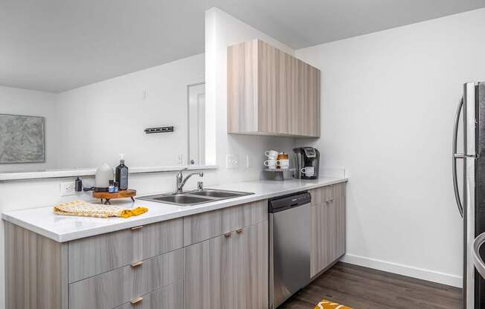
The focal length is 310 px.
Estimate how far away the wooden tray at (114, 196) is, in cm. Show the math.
Opposite edges: (92, 197), (136, 195)
Physical span ≈ 23.6 cm
Span in pixels = sqrt((136 - 92)^2 + (197 - 195)^2) = 44 px
Depth = focal length * physical span / span in pixels = 310 * 23.6 / 44 = 166.3 cm
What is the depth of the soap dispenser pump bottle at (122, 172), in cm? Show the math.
Opposite edges: (121, 154), (121, 190)
Physical span ≈ 21.0 cm
Span in pixels = 190 - 154 = 36 px
Depth = focal length * physical span / span in pixels = 310 * 21.0 / 36 = 180.8 cm
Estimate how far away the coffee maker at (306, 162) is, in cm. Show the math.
Opposite edges: (306, 146), (306, 179)
Physical span ≈ 34.8 cm
Span in pixels = 179 - 146 = 33 px
Depth = focal length * physical span / span in pixels = 310 * 34.8 / 33 = 326.9 cm
